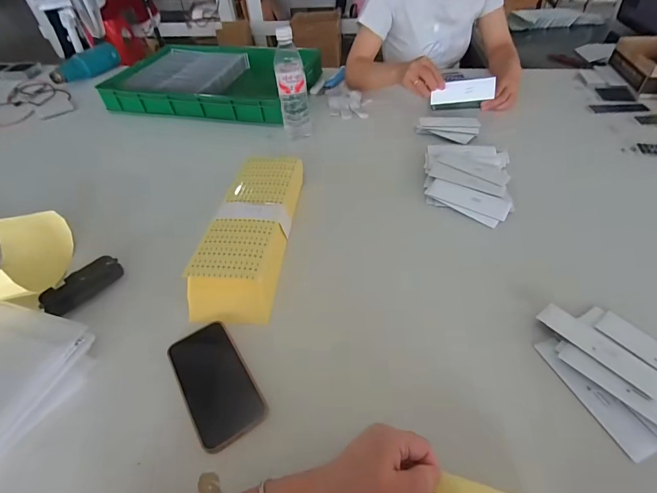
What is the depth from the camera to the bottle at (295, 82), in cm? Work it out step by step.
Edges: (281, 26), (301, 138)
Actual size across the view ~ 25.1 cm
Size in pixels = sqrt((301 - 281)**2 + (138 - 26)**2) = 114 px
Focal length ~ 350 px
Distance = focal length * actual size / size in pixels = 350 * 25.1 / 114 = 77.1 cm
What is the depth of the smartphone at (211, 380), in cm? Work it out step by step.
Edges: (186, 335), (241, 437)
Actual size across the view ~ 14.1 cm
Size in pixels = sqrt((241 - 186)**2 + (437 - 335)**2) = 116 px
Distance = focal length * actual size / size in pixels = 350 * 14.1 / 116 = 42.5 cm
